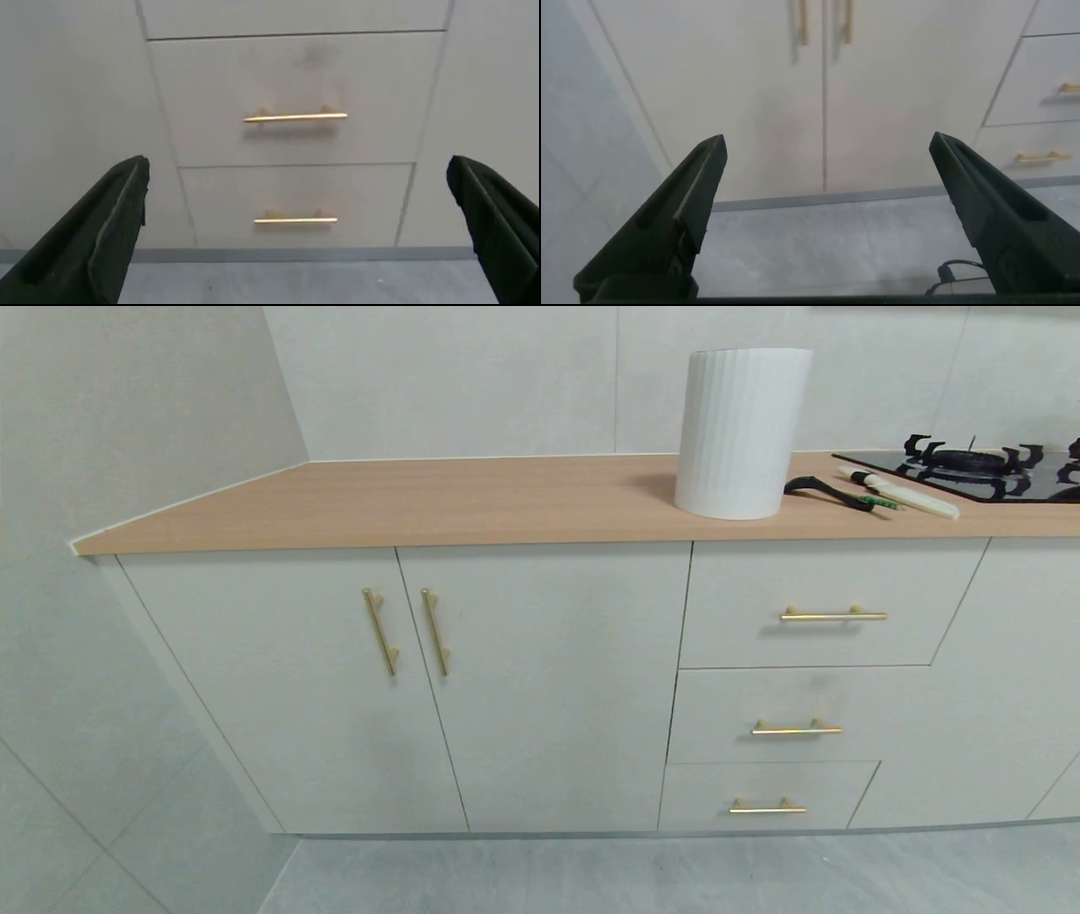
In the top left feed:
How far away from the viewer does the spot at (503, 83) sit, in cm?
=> 61.2
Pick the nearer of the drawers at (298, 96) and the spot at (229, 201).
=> drawers at (298, 96)
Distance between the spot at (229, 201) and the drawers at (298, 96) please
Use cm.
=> 26.2
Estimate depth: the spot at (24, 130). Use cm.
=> 67.4
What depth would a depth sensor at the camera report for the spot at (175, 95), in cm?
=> 63.0
